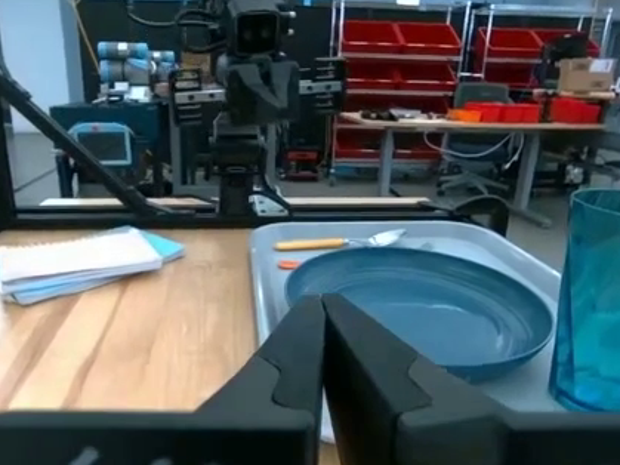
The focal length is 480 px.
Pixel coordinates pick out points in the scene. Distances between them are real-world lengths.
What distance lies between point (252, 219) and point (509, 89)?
3880 millimetres

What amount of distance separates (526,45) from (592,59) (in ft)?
2.393

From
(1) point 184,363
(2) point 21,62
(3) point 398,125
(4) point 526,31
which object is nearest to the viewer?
(1) point 184,363

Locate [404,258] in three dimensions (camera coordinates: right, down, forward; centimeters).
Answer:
(10.7, 3.0, 56.6)

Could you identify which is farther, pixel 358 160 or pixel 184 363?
pixel 358 160

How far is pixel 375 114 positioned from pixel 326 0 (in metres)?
1.279

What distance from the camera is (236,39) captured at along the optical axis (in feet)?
1.514

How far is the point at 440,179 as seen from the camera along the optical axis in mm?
4443

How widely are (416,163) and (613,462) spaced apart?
457.8 cm

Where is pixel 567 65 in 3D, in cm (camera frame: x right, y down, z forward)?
(183.5, -119.3, 359.3)

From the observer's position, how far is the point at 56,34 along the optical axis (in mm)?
3734

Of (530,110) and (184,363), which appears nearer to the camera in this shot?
(184,363)

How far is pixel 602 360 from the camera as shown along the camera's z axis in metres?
0.347

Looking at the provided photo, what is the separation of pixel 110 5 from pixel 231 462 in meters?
4.002

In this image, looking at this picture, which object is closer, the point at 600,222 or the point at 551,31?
the point at 600,222

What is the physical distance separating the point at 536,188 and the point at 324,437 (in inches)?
171.92

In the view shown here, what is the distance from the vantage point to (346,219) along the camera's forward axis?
2.470ft

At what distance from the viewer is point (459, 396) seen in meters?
0.064

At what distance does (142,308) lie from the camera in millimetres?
475

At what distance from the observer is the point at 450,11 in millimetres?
4195

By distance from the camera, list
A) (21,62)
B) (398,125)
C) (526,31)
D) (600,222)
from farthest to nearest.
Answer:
1. (526,31)
2. (21,62)
3. (398,125)
4. (600,222)

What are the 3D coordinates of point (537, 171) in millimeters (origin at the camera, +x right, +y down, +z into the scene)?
(1866, -506, 4122)

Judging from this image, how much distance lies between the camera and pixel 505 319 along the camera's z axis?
0.476m
